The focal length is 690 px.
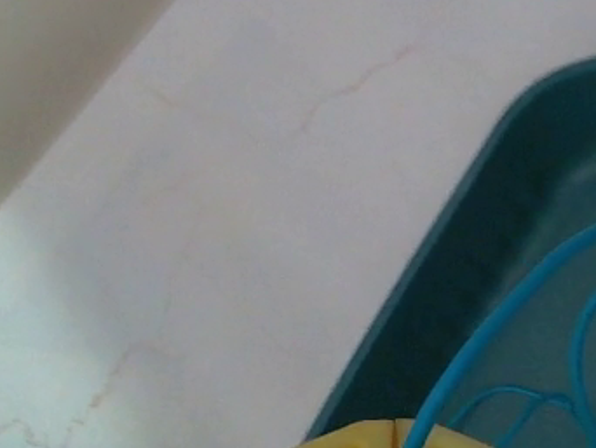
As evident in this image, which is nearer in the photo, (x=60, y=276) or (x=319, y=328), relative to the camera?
(x=319, y=328)

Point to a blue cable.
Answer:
[595,318]

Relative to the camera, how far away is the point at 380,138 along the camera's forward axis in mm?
385

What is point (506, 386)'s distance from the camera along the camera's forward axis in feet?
0.987

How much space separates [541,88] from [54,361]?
0.354 m

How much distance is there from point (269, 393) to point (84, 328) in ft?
0.503

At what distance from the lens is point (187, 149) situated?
465 millimetres

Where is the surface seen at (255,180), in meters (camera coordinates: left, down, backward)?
(0.025, -0.027, -0.425)

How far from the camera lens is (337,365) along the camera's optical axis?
0.355 metres

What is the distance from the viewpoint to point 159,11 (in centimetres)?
53.6

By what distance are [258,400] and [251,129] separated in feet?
0.549

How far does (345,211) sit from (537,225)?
0.111 metres

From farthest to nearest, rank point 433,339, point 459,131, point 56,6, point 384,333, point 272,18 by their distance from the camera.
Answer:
point 56,6, point 272,18, point 459,131, point 433,339, point 384,333

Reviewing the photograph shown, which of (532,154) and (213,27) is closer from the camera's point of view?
(532,154)

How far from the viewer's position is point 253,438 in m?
0.369

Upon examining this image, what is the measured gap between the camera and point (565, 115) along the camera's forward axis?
279 mm

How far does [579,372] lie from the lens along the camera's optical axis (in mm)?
285

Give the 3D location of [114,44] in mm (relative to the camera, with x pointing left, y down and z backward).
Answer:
(153, -151, -595)
